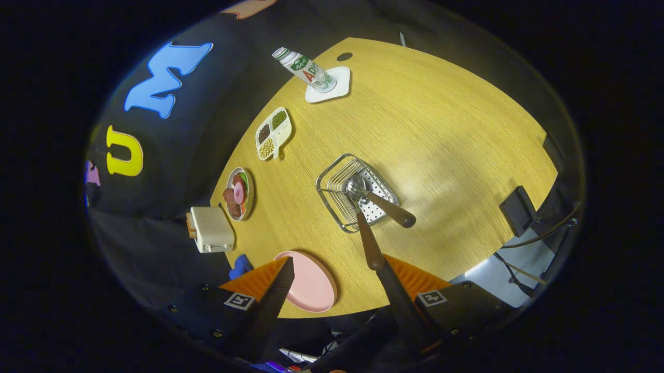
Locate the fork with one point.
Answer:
[384, 204]

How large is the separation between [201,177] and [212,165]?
111 mm

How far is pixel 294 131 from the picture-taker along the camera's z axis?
43.8cm

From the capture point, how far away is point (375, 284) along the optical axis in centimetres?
27.2

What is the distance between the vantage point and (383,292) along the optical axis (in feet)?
0.852

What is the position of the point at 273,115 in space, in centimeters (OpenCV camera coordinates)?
(-21.0, -30.1, 48.8)

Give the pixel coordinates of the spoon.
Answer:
[365,231]

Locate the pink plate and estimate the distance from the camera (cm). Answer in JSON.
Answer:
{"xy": [311, 282], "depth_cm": 34.7}

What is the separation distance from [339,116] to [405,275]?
382 mm

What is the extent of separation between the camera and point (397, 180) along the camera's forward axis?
280mm

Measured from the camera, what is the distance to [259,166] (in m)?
0.510

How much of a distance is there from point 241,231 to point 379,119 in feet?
1.938

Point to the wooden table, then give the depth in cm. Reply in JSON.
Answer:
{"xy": [456, 134], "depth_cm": 22.6}

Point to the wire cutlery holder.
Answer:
(357, 192)

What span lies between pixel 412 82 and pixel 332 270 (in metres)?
0.507

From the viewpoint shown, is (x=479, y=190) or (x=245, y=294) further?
(x=479, y=190)

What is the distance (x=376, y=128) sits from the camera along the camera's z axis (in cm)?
31.2

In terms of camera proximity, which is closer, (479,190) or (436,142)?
(479,190)

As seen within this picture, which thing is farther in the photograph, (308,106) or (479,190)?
(308,106)

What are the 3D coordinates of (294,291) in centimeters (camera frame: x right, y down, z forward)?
(-11.0, 30.0, 37.2)

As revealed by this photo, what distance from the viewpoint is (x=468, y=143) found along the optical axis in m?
0.214

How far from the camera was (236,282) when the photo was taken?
0.087 m
